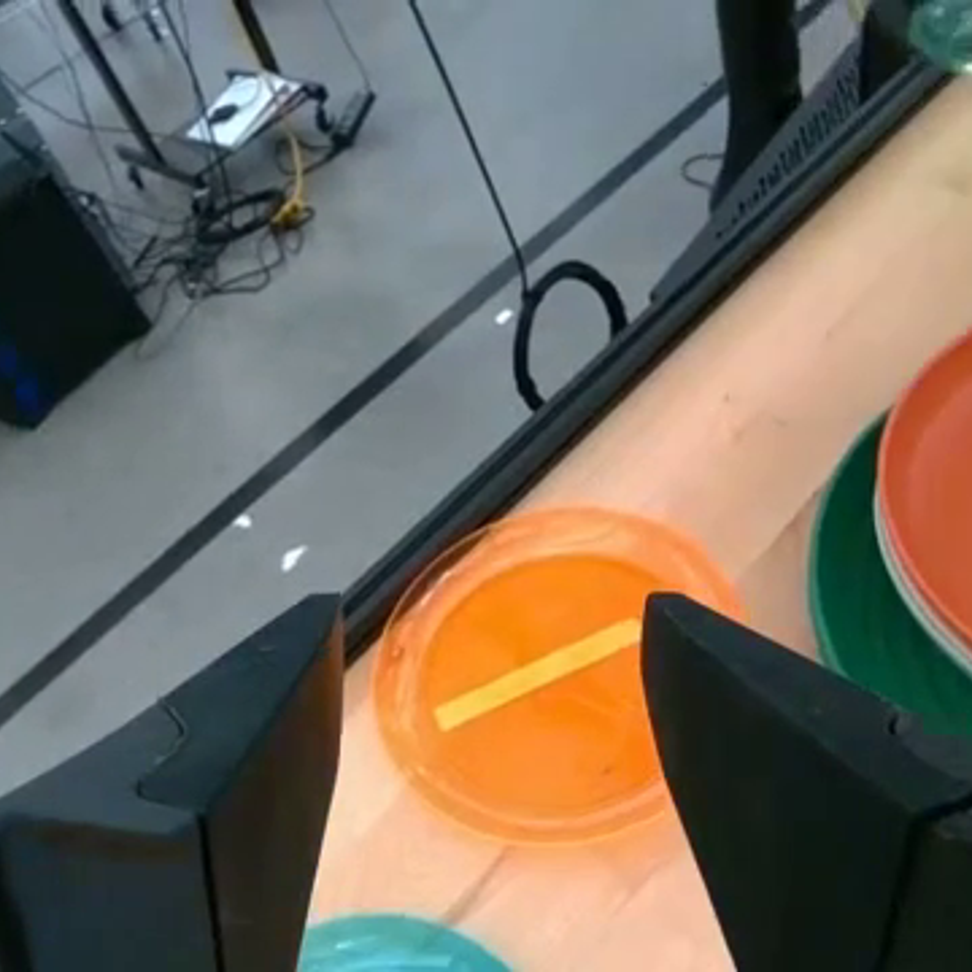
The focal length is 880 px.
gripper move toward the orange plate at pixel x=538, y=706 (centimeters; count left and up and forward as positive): -4.1, -14.9, +21.2
